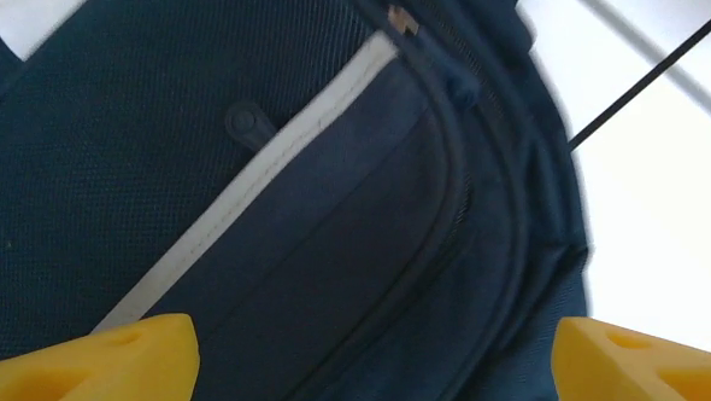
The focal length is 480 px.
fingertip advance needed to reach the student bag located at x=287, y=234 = 1.8 inches.
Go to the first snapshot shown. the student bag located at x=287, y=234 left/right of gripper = Left.
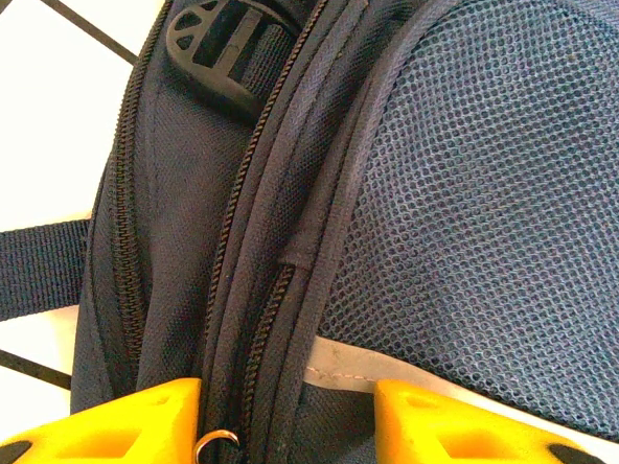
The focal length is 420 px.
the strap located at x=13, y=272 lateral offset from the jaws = Left by 3.1 inches.
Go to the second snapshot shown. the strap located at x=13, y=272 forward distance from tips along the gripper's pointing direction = 1.2 inches.
